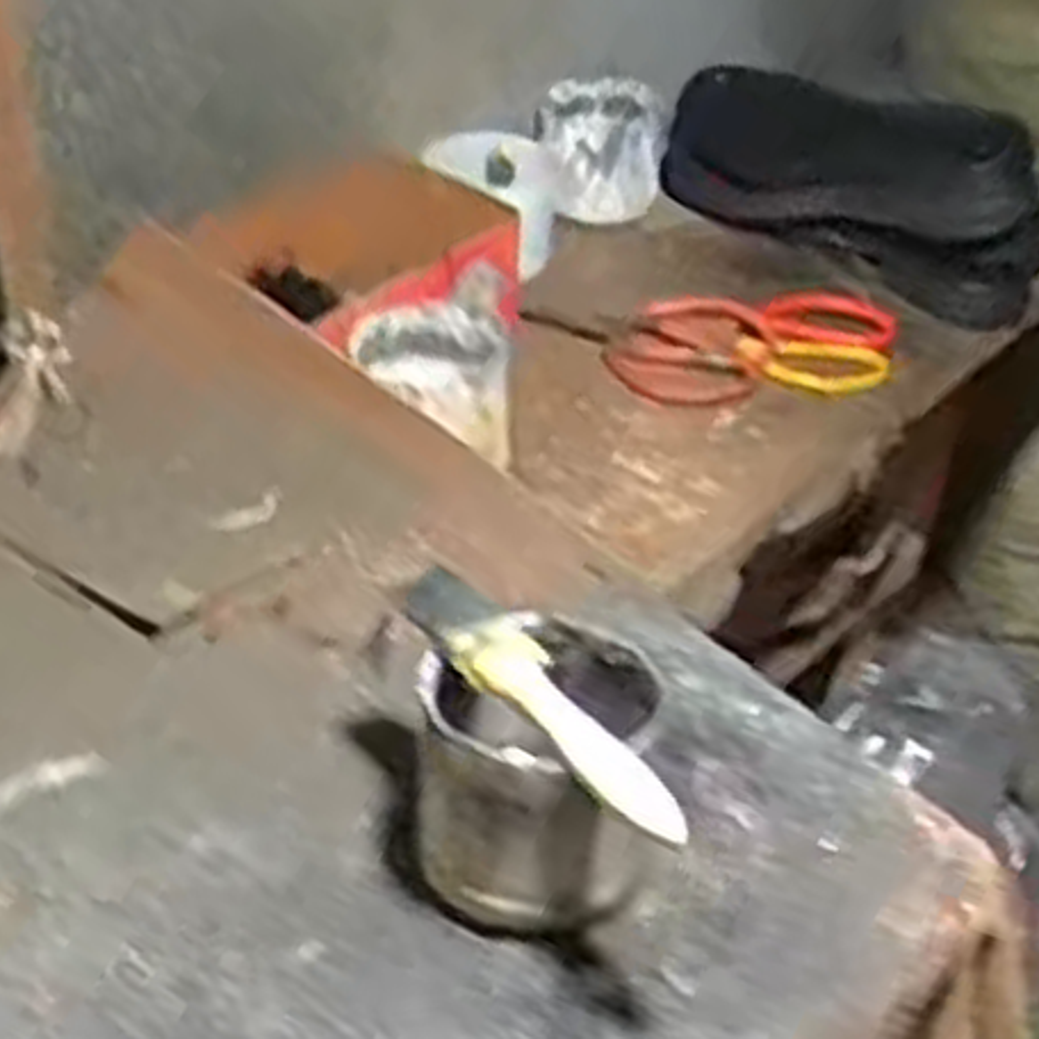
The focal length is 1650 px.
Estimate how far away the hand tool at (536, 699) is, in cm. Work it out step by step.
Edge pixels: (417, 578), (685, 844)
Real size parallel to the image plane ≈ 13.5 cm
Apparent size = √((685 − 417)² + (844 − 578)²) = 378 px
Depth = focal length × real size ÷ apparent size = 1650 × 13.5 ÷ 378 = 58.9 cm
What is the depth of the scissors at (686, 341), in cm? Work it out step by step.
Edge pixels: (530, 322), (883, 308)
Real size parallel to the image plane ≈ 22.3 cm
Apparent size = √((883 − 530)² + (322 − 308)²) = 353 px
Depth = focal length × real size ÷ apparent size = 1650 × 22.3 ÷ 353 = 104.2 cm
